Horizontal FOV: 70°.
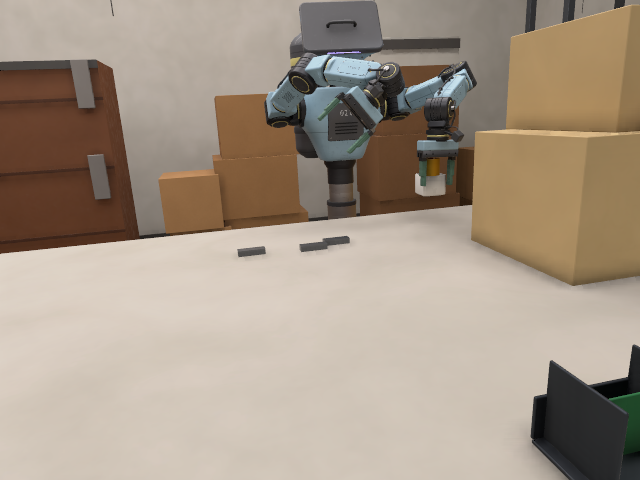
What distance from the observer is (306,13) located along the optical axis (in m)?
1.600

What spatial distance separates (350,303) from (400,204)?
292.9cm

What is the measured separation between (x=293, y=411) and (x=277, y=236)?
2.745ft

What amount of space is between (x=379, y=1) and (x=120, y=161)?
2.944 m

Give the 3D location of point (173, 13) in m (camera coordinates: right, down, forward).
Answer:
(-1.318, -2.038, 4.139)

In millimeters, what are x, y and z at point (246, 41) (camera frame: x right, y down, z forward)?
(-693, -1872, 4338)

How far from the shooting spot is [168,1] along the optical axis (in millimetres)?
4106

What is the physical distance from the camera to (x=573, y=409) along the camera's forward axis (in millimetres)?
433

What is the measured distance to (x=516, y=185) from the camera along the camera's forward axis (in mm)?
1012

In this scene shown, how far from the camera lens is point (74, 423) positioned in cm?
55.2

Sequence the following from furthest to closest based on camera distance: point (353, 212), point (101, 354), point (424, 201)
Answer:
point (424, 201)
point (353, 212)
point (101, 354)

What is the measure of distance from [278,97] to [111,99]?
2.275 meters

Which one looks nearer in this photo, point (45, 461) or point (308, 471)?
point (308, 471)

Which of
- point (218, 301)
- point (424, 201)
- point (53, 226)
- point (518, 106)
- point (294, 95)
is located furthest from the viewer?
point (424, 201)

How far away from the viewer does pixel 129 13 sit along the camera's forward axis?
4.059 metres

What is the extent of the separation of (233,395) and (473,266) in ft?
2.088

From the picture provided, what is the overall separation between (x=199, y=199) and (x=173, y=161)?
129.6 cm

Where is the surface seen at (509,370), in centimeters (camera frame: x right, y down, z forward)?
(25.3, 17.4, 61.4)

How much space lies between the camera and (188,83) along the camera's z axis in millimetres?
4310

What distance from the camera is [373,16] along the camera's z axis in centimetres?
161.4

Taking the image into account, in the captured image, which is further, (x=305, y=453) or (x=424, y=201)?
(x=424, y=201)

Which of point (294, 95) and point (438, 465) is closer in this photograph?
point (438, 465)

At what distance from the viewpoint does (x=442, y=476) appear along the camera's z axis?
44.4 centimetres
